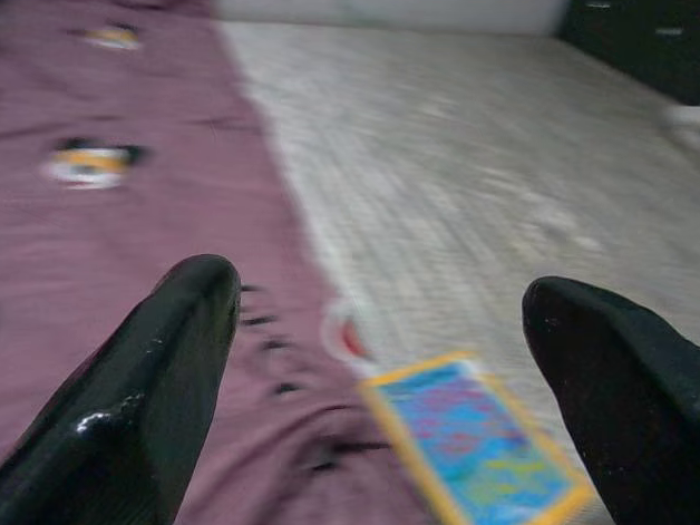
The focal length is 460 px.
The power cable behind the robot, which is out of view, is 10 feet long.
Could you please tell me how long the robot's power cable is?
10 feet
Distance of the point seen at column 486, row 162 from the lens?
around 873 mm
Say the depth of the mauve blanket seen at column 128, row 230.
around 555 mm
What distance separates the blue book seen at column 475, row 450 from the point seen at column 486, row 162?
around 605 mm
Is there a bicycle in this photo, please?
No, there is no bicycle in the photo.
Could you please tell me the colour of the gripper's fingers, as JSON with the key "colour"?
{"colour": "black"}
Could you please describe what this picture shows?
A blurry view between two black gripper fingers shows a purple cloth with printed designs lying on a pale grey surface, with a flat blue item with a yellow border near the bottom.
